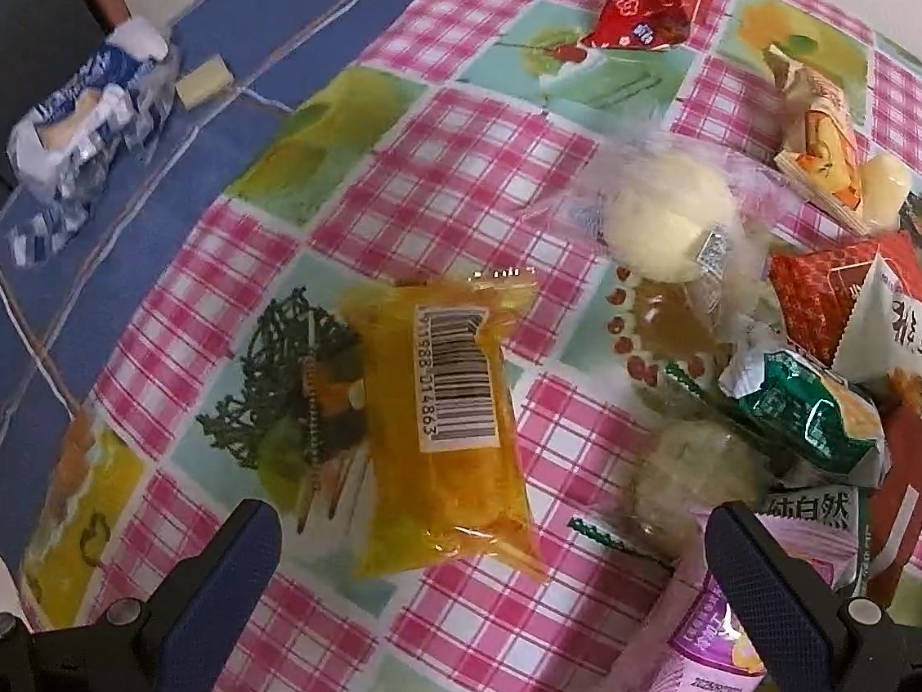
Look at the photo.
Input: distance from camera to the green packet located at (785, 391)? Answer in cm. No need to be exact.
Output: 14 cm
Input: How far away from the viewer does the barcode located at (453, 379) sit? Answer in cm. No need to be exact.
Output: 15 cm
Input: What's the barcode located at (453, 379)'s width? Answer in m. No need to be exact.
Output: 0.02 m
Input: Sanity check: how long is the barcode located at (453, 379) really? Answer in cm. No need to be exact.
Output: 4 cm
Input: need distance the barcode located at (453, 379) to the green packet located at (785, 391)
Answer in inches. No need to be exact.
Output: 4 in
